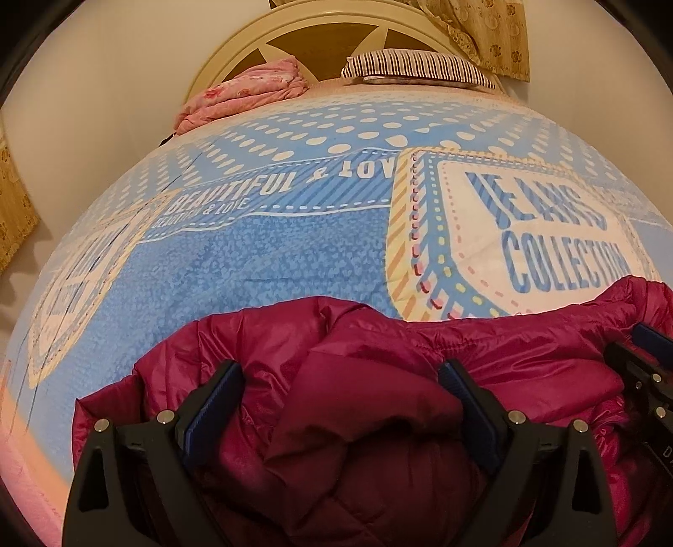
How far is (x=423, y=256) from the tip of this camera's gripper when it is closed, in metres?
0.082

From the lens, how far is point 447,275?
145 mm

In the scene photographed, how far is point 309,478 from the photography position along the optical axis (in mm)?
63

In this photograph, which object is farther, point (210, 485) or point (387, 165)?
point (387, 165)

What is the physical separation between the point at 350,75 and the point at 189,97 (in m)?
1.005

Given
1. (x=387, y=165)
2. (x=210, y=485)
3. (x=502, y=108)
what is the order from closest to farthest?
(x=210, y=485)
(x=387, y=165)
(x=502, y=108)

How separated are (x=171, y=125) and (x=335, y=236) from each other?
1.789 metres

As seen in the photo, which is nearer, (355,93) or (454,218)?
(454,218)

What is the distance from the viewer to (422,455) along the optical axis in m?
0.069

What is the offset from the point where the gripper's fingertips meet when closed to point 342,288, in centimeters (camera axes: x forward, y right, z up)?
(1.8, 0.2, 3.6)

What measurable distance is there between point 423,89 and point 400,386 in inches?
37.31

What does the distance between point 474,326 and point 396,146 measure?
26.2cm

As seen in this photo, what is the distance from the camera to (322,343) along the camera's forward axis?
0.308ft

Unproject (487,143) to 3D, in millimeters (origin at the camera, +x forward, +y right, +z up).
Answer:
(283, 212, 210)

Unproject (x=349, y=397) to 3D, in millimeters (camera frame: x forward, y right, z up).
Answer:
(73, 3, -32)

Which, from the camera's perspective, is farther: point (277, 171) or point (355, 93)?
point (355, 93)

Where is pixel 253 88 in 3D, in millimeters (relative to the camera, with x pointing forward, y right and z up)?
(719, -323, 761)

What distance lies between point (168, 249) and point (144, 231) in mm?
90

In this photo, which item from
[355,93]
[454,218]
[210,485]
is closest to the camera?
[210,485]

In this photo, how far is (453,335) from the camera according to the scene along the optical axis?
0.326ft

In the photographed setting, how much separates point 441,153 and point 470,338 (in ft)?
0.812

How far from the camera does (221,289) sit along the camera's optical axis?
159 millimetres

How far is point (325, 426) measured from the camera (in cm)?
6.7

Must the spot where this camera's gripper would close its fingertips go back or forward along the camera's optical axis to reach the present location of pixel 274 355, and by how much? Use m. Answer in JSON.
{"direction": "back", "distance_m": 0.034}

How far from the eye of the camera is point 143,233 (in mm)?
238

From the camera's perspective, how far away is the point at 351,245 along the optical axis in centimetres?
17.0

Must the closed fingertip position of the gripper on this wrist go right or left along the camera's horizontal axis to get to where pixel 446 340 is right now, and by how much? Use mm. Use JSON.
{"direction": "right", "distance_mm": 44}
